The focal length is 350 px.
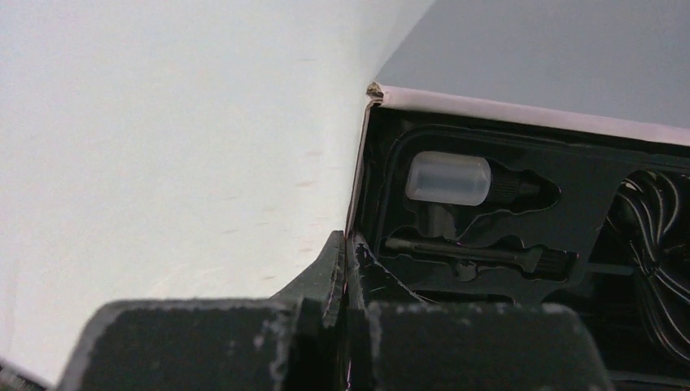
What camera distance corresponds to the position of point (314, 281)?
8.8 centimetres

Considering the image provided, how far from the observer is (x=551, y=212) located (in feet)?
0.458

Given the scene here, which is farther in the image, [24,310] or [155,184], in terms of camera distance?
[24,310]

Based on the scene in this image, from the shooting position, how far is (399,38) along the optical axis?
0.561 feet

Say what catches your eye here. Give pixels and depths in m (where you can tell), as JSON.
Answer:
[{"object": "clear cap", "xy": [451, 177]}, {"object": "thin stick-like brush", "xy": [480, 251], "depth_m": 0.147}, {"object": "coiled black cable", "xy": [659, 244]}]

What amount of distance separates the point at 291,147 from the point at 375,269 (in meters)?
0.108

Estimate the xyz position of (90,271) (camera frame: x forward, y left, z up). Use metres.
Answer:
(0.207, 0.154, -0.045)

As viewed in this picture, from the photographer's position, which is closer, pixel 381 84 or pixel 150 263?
pixel 381 84

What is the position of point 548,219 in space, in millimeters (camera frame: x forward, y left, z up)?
(140, -81, -9)

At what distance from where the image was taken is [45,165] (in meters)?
0.188

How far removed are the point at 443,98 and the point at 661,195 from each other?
0.333ft

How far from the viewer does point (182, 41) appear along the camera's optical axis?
0.170m

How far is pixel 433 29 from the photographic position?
0.170 m

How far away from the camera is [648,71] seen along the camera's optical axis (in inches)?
6.96

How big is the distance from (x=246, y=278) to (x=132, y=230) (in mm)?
70

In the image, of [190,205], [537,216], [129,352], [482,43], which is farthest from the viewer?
[190,205]

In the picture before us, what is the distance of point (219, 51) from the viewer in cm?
17.2

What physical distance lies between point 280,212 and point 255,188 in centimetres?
1.9
